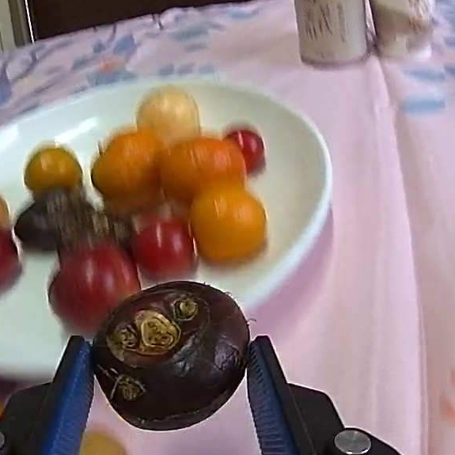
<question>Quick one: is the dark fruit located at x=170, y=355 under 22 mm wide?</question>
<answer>No</answer>
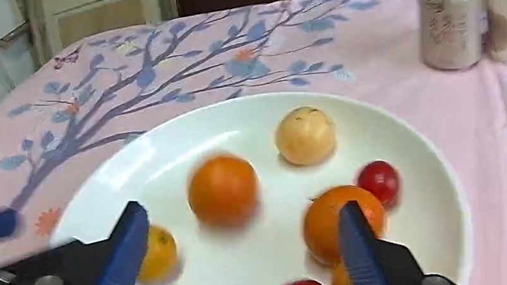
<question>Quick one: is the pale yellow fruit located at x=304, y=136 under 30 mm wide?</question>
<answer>No</answer>
